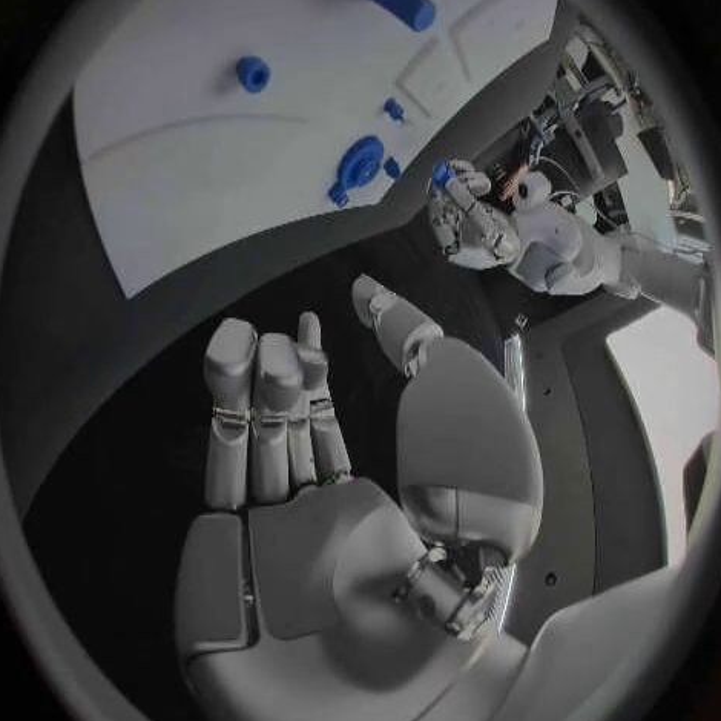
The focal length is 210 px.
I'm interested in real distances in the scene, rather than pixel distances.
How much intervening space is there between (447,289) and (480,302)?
0.884m

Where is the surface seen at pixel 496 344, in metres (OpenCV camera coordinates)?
(1.758, -0.168, 2.368)

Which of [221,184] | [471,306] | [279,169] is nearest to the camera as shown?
[221,184]

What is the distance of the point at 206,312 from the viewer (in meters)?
0.230

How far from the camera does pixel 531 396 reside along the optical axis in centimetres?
220.7

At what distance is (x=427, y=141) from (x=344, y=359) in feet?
1.812

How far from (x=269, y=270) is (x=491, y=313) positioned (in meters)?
2.867

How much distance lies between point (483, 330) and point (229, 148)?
8.109 feet

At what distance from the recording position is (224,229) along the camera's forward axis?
0.144 m

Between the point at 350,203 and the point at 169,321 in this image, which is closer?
the point at 169,321

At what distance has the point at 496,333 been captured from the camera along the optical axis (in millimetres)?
2450

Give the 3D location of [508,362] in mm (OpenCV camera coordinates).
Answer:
(2134, 24, 2568)

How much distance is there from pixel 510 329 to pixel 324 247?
10.472 feet

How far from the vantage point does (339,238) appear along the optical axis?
397mm

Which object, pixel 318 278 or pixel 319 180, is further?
pixel 318 278

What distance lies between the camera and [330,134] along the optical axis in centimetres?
13.8

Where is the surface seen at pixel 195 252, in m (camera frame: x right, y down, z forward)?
(-0.140, -0.075, 0.134)

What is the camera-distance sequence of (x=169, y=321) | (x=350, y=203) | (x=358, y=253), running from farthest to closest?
(x=358, y=253) → (x=350, y=203) → (x=169, y=321)

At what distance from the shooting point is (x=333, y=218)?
305 millimetres

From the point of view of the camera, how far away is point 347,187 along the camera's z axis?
21.3cm

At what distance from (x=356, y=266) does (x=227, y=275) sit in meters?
0.819

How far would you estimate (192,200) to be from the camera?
9.6 centimetres
